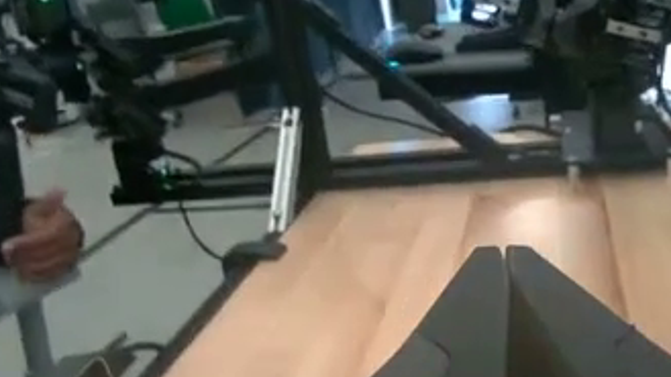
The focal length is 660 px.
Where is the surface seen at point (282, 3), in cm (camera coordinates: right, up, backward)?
(-5.8, 21.2, -76.0)

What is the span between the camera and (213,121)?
0.96 metres

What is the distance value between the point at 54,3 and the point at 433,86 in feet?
1.91

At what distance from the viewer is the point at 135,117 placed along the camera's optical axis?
2.888 feet

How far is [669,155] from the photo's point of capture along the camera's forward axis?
0.67m

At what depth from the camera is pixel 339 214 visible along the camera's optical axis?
748 millimetres

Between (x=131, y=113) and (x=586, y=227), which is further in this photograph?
(x=131, y=113)

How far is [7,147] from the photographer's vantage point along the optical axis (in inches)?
28.86

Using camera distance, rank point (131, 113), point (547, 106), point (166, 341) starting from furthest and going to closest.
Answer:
point (547, 106) → point (131, 113) → point (166, 341)

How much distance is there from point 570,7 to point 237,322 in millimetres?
379

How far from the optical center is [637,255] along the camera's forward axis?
0.53 meters

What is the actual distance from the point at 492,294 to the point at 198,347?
488 millimetres

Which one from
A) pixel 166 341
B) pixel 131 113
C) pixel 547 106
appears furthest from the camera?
pixel 547 106

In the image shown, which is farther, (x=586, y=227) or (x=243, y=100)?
(x=243, y=100)

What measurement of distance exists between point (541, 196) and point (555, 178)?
0.06m

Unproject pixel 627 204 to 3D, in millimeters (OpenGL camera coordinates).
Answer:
(292, -17, -625)

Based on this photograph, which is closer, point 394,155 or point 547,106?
point 394,155

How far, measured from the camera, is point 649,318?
44.5 centimetres

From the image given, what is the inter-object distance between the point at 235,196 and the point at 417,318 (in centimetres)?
41.9

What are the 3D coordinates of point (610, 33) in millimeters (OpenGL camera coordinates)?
(241, 136, -541)

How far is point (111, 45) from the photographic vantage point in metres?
0.87

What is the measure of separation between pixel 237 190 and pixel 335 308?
1.169 feet

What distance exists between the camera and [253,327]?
0.55m
